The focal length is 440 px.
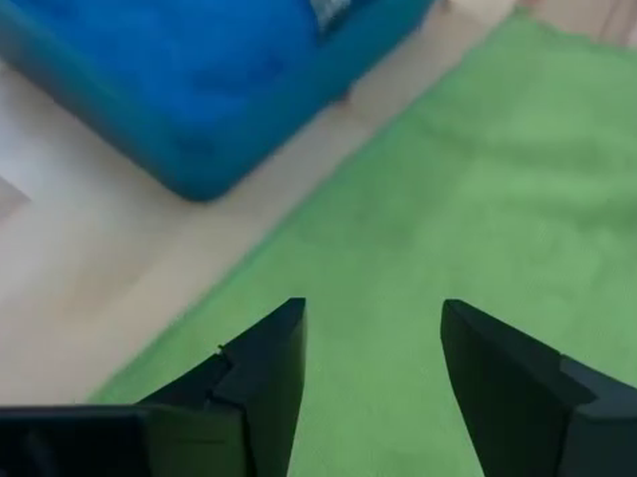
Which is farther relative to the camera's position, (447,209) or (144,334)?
(447,209)

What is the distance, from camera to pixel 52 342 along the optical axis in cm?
17.7

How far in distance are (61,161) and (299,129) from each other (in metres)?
0.122

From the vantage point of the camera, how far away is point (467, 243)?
0.233 m

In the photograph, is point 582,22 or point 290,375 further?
point 582,22

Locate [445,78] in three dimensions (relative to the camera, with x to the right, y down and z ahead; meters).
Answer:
(0.088, -0.110, 0.294)

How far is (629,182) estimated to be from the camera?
27.8cm

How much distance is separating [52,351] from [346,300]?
124 millimetres

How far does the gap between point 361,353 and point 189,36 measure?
174mm

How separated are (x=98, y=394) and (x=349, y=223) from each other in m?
0.135

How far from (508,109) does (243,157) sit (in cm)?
19.0

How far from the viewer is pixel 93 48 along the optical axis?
0.199m

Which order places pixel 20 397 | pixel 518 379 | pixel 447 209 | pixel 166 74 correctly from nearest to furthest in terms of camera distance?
pixel 518 379 → pixel 20 397 → pixel 166 74 → pixel 447 209

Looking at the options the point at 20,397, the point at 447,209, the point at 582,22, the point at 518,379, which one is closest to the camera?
the point at 518,379

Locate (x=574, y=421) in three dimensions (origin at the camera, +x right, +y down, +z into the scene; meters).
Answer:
(0.034, 0.024, 0.055)

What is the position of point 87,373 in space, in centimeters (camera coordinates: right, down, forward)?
(-9.1, 5.3, 17.4)

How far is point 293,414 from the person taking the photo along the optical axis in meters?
0.089

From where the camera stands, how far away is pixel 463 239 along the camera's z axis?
0.234m

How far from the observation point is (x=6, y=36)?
0.675 ft

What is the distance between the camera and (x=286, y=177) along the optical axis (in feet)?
0.766

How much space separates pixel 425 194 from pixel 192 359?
149mm

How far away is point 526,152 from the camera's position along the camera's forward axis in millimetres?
274

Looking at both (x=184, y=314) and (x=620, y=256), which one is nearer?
(x=184, y=314)
